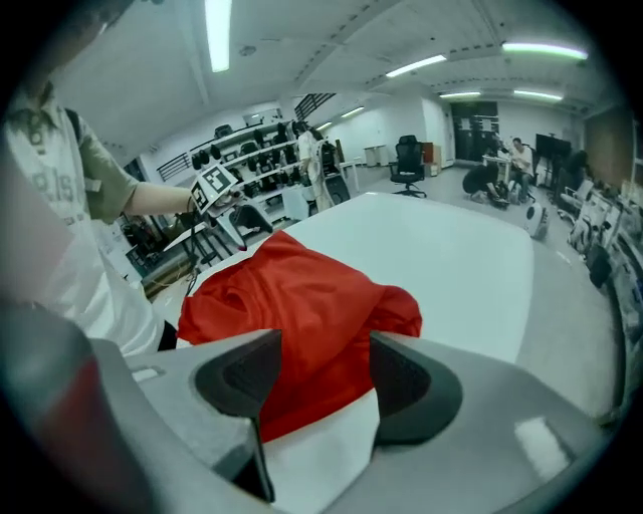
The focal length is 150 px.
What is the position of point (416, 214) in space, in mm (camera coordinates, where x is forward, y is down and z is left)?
(397, -130, -282)

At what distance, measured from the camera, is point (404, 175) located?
2.299 metres

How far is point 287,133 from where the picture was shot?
236.9 cm

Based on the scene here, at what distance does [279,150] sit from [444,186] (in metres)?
3.653

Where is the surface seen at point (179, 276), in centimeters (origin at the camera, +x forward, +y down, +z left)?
(237.9, 36.8, 282.7)

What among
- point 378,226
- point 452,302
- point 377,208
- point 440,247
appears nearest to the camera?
point 452,302

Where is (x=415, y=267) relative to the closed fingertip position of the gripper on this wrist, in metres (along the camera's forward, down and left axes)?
(0.140, -0.036, -0.177)

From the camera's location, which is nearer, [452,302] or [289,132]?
[452,302]

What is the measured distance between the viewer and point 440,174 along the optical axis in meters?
3.558

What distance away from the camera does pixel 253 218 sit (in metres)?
0.366

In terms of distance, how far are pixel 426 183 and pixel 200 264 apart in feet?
17.808

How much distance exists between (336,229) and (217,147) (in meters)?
3.018

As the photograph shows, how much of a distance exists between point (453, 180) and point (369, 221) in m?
4.644

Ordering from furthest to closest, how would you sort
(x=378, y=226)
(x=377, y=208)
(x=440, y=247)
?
(x=377, y=208)
(x=378, y=226)
(x=440, y=247)

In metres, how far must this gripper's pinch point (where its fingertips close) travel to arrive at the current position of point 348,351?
0.086

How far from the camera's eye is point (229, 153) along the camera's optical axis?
7.014 feet

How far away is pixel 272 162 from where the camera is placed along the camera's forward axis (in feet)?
8.189

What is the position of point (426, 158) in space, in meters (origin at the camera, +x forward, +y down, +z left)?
(3.542, -3.024, -3.186)

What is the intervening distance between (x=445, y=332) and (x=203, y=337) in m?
0.352

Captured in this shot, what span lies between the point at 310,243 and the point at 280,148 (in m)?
2.904

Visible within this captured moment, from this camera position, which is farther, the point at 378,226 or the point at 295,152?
the point at 295,152

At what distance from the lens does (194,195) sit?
26.3cm

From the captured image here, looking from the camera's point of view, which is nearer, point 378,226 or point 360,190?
point 378,226

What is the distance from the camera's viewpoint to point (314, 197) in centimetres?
209.2

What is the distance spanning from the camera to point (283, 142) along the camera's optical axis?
242.5 centimetres

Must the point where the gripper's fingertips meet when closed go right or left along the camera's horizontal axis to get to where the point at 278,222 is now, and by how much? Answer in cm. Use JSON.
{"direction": "left", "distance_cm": 86.2}

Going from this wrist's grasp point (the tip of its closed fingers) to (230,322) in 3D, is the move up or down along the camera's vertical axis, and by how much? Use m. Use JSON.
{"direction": "down", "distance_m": 0.051}
